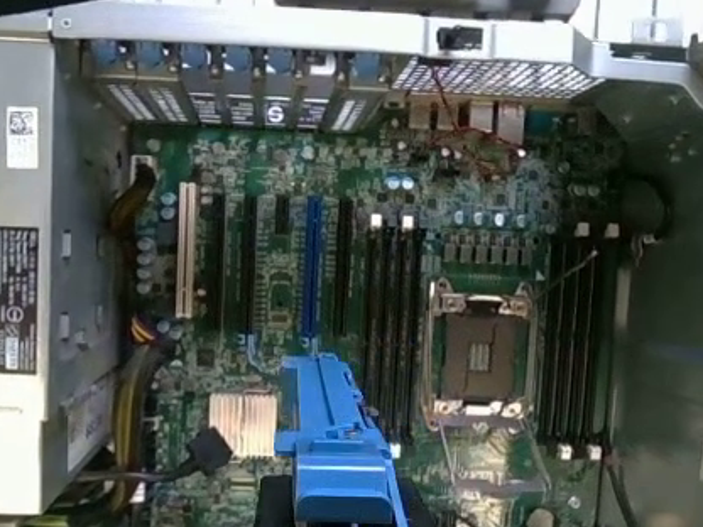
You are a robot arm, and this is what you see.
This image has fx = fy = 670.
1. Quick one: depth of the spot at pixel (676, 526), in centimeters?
That's 38.6 centimeters.
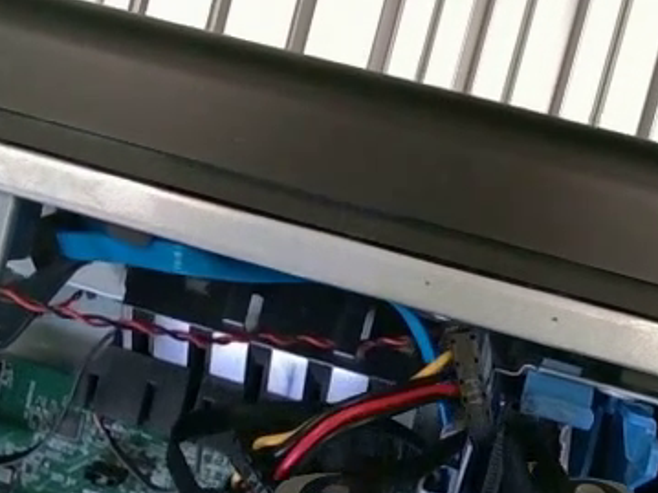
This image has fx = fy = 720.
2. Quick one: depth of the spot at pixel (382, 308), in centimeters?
That's 22.6 centimeters.
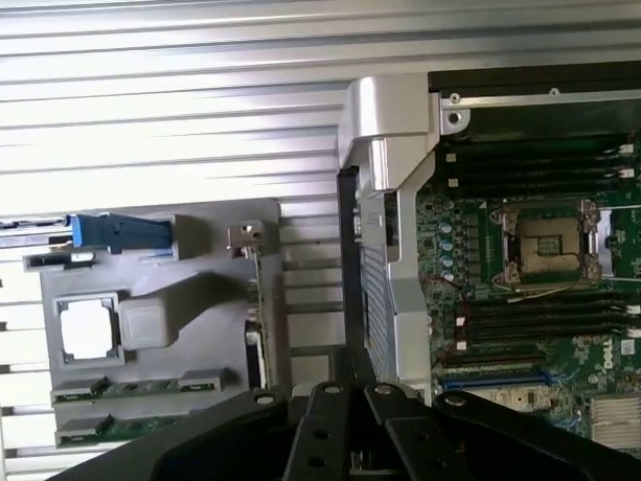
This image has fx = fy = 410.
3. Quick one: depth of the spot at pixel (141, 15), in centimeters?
That's 36.4 centimeters.
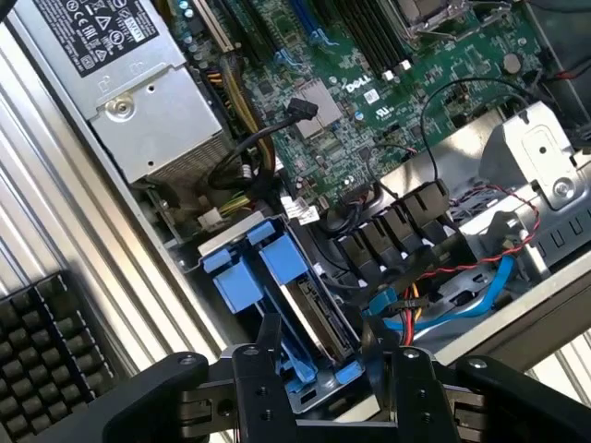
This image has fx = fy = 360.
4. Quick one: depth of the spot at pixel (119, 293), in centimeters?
That's 37.8 centimeters.
